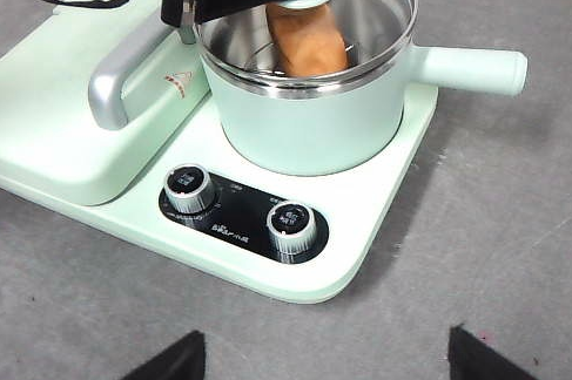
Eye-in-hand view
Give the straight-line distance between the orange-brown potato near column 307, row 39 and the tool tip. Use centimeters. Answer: 29.8 cm
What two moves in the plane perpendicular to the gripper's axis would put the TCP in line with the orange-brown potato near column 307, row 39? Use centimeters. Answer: 1.3 cm to the left / 5.6 cm up
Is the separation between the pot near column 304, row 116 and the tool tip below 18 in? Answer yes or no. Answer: yes
